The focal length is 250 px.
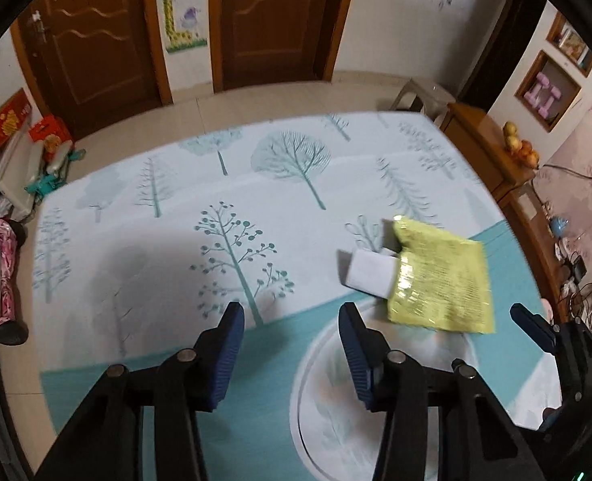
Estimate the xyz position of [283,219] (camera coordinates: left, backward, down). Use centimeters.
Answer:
(1.2, -24.0, -2.0)

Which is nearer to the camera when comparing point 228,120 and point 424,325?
point 424,325

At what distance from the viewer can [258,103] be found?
1.395m

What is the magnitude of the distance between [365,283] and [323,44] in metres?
1.949

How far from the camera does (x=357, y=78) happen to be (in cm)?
172.1

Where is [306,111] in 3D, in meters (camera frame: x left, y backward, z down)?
(-0.071, -1.414, -0.813)

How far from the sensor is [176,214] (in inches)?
8.95

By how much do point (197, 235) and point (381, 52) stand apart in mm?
2243

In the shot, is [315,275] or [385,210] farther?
[385,210]

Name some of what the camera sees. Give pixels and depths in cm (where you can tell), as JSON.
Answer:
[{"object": "yellow foil packet", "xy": [442, 282], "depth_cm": 20.4}, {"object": "tree-print tablecloth", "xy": [208, 199], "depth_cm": 24.0}, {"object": "small stool", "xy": [417, 98]}, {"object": "wooden cabinet", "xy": [486, 155], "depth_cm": 82.7}]

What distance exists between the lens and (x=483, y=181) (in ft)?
2.951

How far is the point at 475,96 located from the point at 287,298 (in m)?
3.289

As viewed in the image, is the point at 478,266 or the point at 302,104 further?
the point at 302,104

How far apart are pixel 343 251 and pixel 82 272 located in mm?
269

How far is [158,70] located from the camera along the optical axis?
3.506 ft

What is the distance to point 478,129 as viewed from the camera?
32.84 inches

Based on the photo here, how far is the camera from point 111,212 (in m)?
0.218

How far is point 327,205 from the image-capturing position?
0.834 ft
